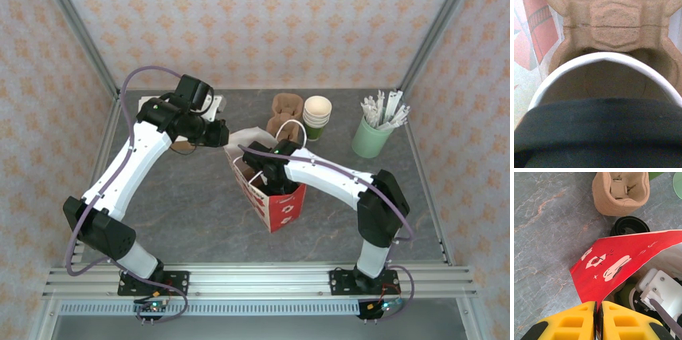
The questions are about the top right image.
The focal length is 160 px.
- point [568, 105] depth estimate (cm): 6.5
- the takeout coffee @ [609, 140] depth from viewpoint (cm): 5.3
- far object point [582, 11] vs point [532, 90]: point [532, 90]
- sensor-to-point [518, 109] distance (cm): 19.7
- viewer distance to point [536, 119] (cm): 6.3
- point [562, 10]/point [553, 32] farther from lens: point [553, 32]
